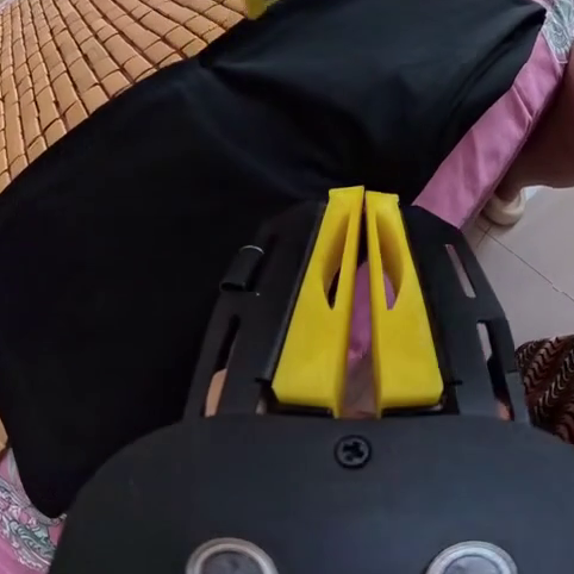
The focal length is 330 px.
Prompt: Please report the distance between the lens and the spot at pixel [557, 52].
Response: 21.4 cm, roughly.

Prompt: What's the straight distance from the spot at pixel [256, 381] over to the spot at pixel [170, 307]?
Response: About 14.8 cm, straight-line.

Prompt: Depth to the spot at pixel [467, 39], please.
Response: About 20.1 cm.

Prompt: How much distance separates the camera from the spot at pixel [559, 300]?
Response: Estimated at 65.9 cm.

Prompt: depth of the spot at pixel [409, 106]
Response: Looks like 19.8 cm.

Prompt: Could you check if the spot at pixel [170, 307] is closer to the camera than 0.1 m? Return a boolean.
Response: False

